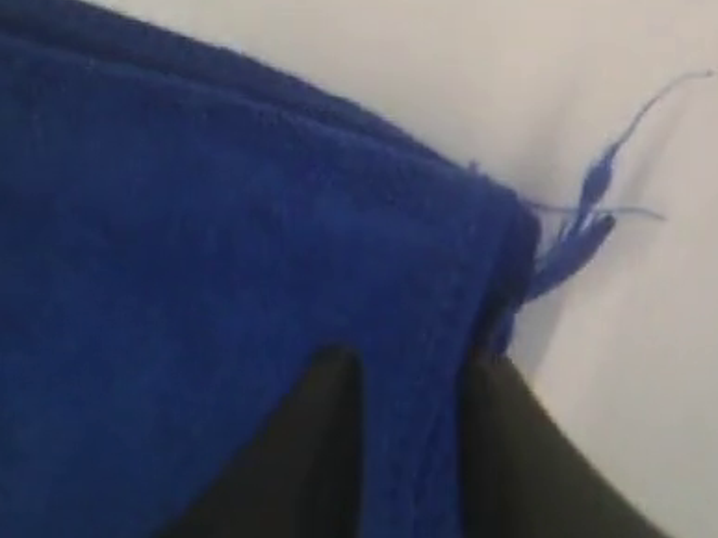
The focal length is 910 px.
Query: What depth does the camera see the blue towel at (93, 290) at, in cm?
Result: The camera is 18.1 cm from the blue towel at (93, 290).
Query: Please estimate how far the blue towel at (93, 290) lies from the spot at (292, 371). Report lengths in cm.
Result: approx 4.2 cm
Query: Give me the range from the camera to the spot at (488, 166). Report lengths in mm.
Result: 181 mm.
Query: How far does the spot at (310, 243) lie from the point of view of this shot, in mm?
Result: 172 mm, roughly.
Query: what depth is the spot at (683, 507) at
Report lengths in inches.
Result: It's about 6.8 in away.
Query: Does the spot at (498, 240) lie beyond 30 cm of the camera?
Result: No
